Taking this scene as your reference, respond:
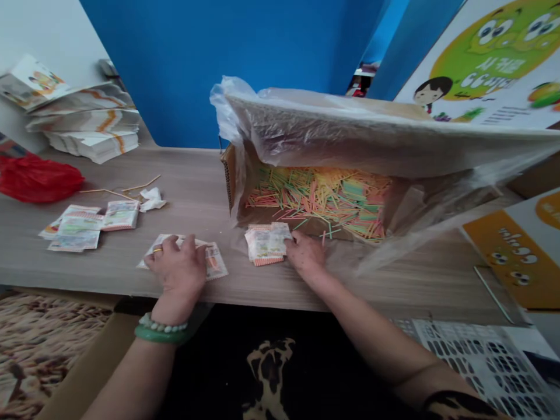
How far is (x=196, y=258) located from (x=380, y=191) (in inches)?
19.43

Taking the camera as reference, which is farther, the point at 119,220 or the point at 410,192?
the point at 119,220

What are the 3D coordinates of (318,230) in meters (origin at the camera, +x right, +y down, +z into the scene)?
(0.095, 0.070, 0.465)

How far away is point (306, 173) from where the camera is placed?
1.681 ft

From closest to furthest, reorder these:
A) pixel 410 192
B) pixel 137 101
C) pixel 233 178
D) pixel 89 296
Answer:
pixel 233 178
pixel 410 192
pixel 89 296
pixel 137 101

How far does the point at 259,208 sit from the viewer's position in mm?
478

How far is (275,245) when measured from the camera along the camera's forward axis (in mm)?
416

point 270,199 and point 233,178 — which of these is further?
point 270,199

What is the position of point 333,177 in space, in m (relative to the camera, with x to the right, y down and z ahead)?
(0.140, -0.112, 0.497)

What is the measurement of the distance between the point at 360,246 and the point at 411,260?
13.8 cm

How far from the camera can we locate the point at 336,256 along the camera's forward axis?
1.408 feet

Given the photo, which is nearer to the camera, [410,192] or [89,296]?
[410,192]

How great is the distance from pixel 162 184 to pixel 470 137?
0.631 m

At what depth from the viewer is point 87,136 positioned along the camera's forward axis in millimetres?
509

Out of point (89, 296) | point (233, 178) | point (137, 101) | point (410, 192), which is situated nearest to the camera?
point (233, 178)

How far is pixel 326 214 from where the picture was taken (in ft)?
1.601

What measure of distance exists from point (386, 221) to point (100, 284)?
2.189 feet

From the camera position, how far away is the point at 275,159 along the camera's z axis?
0.752 feet

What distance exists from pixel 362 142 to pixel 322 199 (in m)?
0.298

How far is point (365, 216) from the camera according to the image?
1.624ft

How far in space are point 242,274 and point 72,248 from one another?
344 mm

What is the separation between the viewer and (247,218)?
453 mm

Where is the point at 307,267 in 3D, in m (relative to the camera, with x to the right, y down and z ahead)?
(0.048, 0.135, 0.323)
